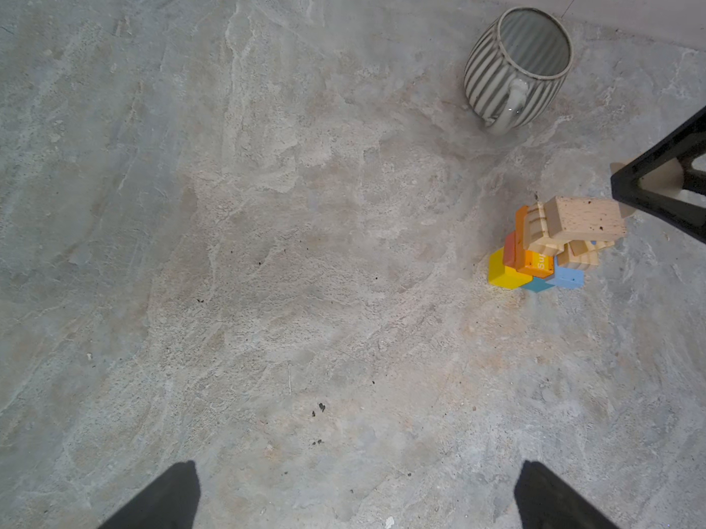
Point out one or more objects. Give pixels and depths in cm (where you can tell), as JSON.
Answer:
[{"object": "light blue block", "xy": [569, 277], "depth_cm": 30.1}, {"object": "orange lettered block", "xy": [539, 259], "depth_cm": 30.0}, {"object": "yellow block", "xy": [503, 272], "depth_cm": 33.0}, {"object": "grey ribbed mug", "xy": [516, 63]}]

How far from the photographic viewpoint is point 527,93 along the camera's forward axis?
35.3cm

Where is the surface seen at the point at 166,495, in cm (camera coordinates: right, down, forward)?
(-4.3, 4.9, 7.6)

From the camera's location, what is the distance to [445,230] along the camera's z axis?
36.3 centimetres

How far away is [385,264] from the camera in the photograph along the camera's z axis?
33.9 centimetres

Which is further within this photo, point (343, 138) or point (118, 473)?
point (343, 138)

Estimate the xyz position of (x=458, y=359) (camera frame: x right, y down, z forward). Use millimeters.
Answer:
(101, 87, 323)

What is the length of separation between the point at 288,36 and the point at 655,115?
49.6cm

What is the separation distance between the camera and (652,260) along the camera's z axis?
401 millimetres

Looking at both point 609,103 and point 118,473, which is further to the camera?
point 609,103

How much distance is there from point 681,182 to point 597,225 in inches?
2.36

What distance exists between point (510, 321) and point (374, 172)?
20.2 centimetres

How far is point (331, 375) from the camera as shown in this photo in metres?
0.30

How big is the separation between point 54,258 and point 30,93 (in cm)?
15.6

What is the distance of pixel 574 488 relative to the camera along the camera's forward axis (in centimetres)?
30.5

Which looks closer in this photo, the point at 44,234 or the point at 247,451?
the point at 247,451

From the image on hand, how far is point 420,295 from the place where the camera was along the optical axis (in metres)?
0.34

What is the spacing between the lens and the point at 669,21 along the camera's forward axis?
52.7 cm
